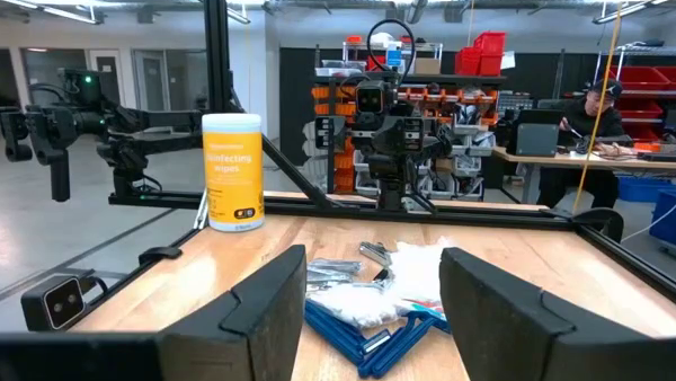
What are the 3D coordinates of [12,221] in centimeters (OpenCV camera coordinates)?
(-278.9, 26.7, 306.6)

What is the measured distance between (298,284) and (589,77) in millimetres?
5733

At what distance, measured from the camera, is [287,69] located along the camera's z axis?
4.74 meters

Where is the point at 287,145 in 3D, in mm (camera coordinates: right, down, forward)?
(-647, -570, 4700)

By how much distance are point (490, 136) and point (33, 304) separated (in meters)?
2.29

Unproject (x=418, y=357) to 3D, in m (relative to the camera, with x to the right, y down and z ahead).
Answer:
(0.082, 0.171, 0.368)

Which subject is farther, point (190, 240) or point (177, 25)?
point (177, 25)

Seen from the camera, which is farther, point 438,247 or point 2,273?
point 2,273

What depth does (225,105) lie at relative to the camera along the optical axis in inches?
29.27

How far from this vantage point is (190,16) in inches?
211.96

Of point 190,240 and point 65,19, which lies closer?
point 190,240

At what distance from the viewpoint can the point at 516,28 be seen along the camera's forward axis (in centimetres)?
487.9

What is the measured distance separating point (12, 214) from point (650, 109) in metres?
6.46

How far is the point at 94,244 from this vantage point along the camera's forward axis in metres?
2.67

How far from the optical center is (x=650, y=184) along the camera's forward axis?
3267 mm

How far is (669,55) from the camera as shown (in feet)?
14.45

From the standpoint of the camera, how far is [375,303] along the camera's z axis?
424 mm

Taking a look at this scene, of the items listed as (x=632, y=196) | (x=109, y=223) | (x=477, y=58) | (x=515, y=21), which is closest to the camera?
(x=477, y=58)

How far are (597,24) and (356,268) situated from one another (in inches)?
230.08

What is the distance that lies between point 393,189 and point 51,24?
680.5 cm

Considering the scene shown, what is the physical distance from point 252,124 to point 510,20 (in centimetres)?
532.7

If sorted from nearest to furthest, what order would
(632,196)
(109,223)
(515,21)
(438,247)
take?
(438,247) < (109,223) < (632,196) < (515,21)

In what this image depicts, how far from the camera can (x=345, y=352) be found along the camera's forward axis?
36.5cm
